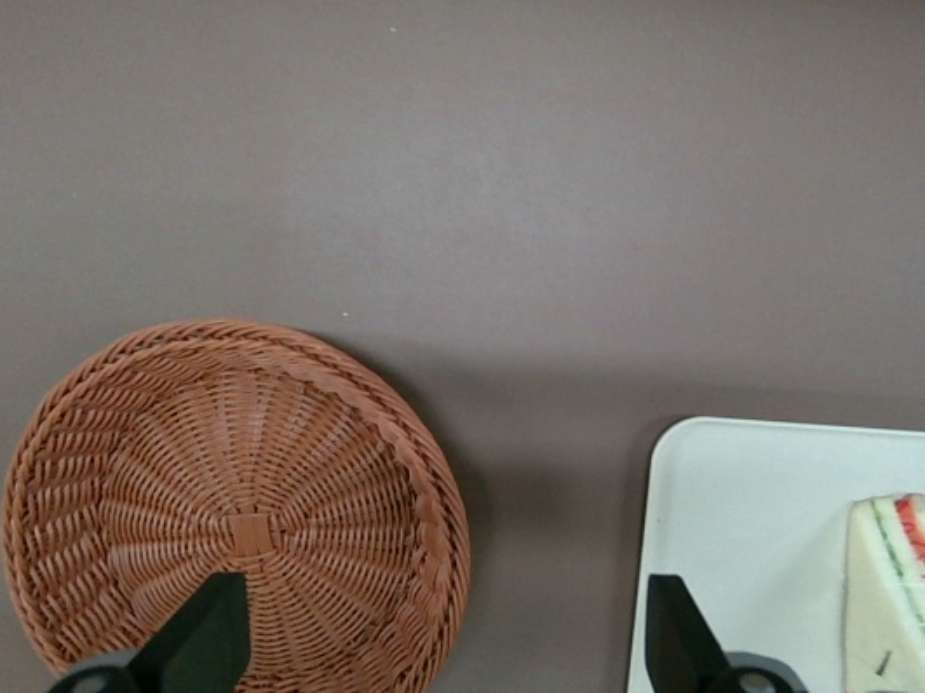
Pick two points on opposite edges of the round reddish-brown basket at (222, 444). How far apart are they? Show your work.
Physical span ~ 28.7 cm
Edges: (39, 410), (439, 663)
Apparent span = sqrt((439 - 39)**2 + (663 - 410)**2) = 473 px
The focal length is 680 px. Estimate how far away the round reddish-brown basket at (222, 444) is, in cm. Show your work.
Distance from the camera = focal length * physical span / apparent span = 680 * 28.7 / 473 = 41.3 cm
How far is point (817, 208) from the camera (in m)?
0.435
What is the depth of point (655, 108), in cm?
43.0
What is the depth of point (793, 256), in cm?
44.0
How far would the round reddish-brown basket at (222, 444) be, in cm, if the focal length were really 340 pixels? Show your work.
Distance from the camera = focal length * physical span / apparent span = 340 * 28.7 / 473 = 20.6 cm
